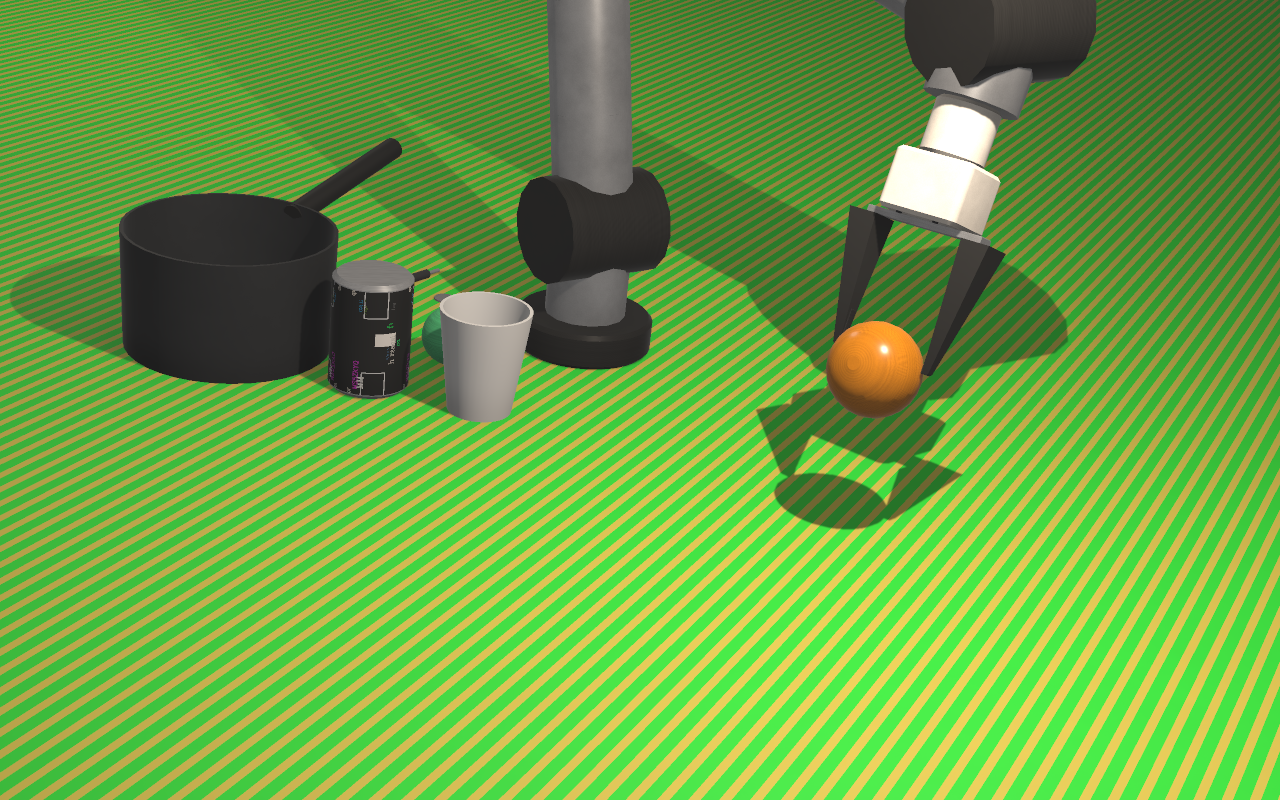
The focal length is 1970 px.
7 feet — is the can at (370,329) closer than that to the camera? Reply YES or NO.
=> YES
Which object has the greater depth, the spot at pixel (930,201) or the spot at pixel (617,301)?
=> the spot at pixel (617,301)
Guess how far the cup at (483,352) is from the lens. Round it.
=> 6 feet
